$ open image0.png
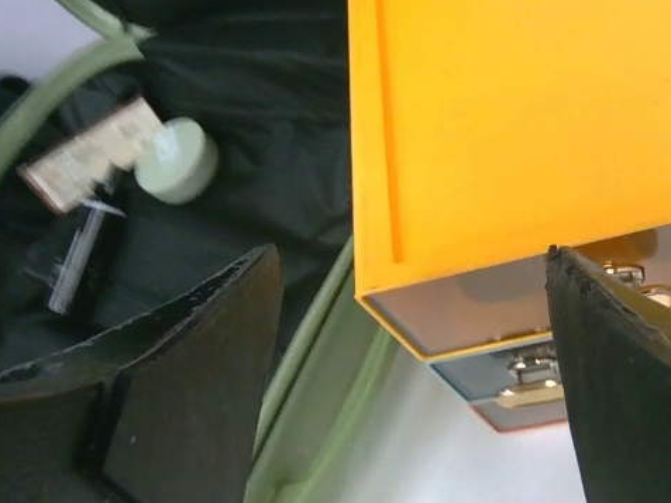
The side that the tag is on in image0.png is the left.
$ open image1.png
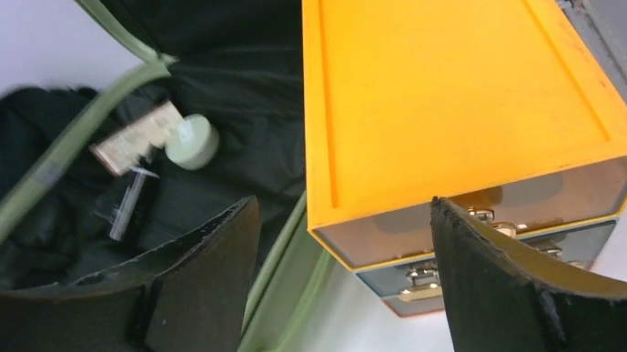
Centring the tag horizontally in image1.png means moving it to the right.
